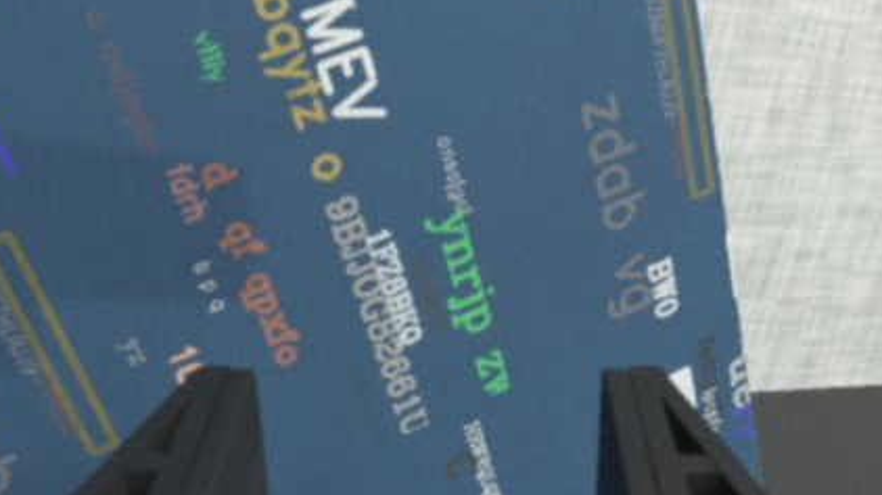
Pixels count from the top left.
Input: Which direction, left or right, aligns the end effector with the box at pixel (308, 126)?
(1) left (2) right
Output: 1
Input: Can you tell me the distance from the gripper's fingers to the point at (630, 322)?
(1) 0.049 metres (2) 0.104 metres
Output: 1
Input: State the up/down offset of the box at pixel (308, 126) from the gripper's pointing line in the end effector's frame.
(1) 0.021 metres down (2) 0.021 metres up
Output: 2
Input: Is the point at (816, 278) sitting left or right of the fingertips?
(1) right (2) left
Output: 1
